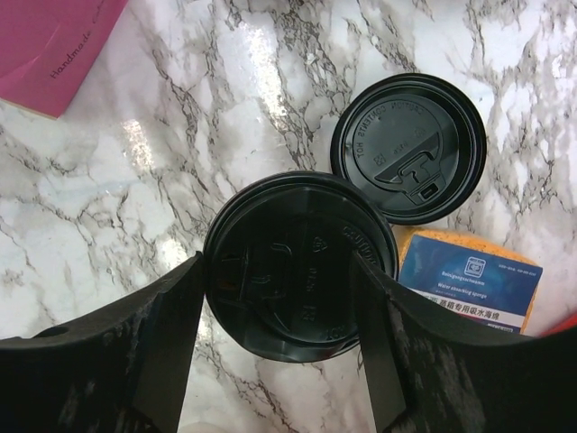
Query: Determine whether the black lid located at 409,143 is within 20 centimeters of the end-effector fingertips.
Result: Yes
